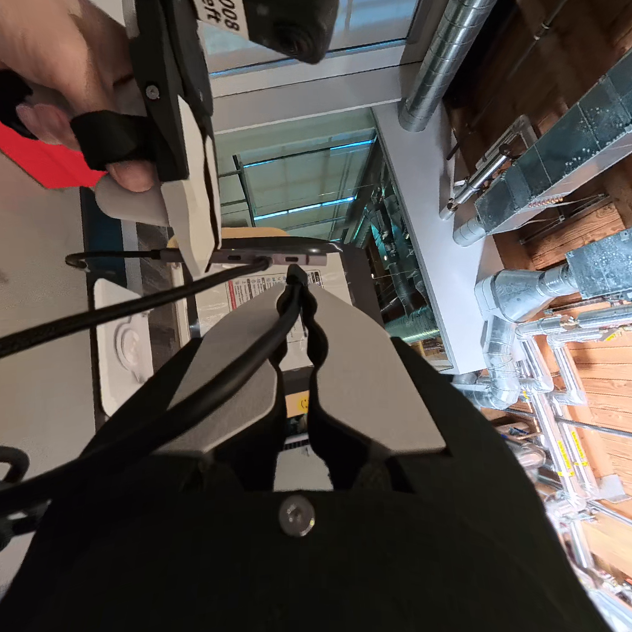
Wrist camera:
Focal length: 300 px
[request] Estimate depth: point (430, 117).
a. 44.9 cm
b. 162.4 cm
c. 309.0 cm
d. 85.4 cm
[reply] c
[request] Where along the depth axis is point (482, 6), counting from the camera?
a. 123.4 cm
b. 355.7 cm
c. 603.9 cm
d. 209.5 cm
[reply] d
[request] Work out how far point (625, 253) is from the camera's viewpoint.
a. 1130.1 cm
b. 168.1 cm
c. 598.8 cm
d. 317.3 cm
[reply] b
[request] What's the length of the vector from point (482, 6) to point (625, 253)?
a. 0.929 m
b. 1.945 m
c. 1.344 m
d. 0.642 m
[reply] b
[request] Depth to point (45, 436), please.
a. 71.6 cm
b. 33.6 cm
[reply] b
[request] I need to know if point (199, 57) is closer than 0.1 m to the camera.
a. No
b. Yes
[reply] a
